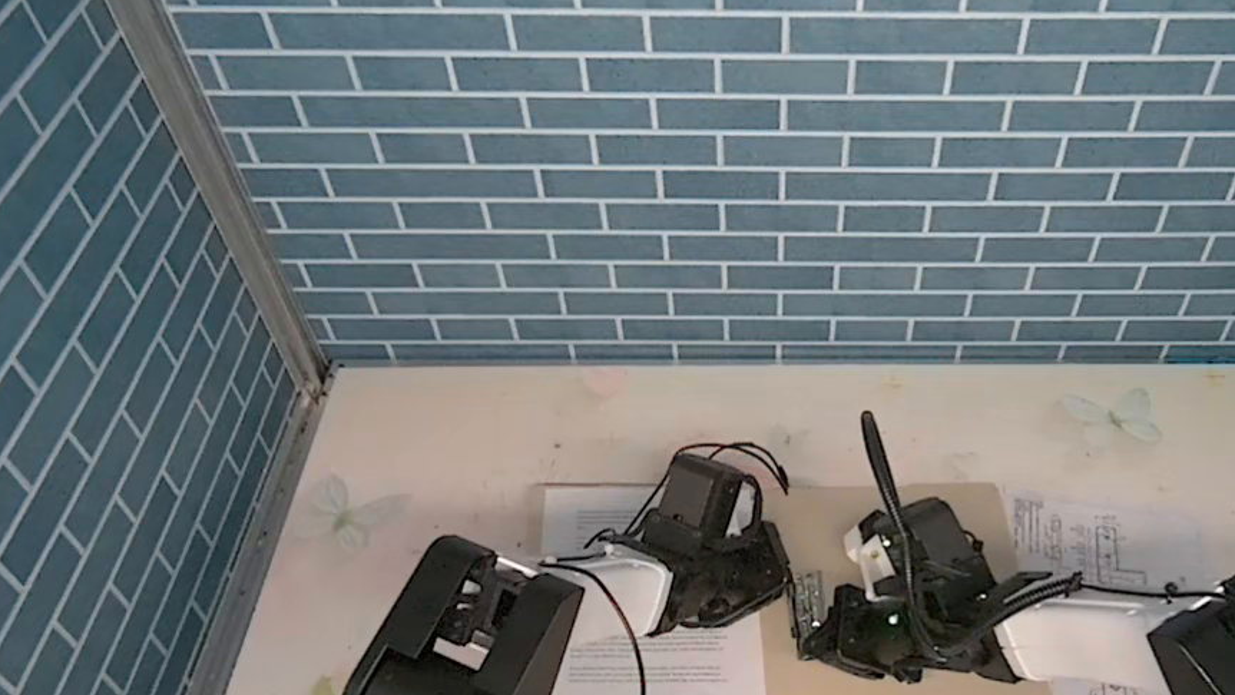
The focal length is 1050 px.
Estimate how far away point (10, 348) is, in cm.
78.5
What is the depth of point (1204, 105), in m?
1.027
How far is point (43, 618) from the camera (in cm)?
81.8
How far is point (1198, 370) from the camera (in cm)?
126.6
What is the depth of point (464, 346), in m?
1.267
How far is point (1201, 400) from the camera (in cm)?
123.7
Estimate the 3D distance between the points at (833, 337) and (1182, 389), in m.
0.417
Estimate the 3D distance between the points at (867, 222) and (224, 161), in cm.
65.3
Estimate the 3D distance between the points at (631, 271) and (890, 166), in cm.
31.0
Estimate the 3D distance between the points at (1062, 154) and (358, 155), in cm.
70.7
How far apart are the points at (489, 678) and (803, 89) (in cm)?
66.9
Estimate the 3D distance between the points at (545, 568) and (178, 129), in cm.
69.5
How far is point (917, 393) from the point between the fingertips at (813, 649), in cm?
37.4
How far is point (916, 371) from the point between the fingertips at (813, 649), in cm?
40.1
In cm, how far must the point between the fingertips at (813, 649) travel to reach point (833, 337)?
41.5
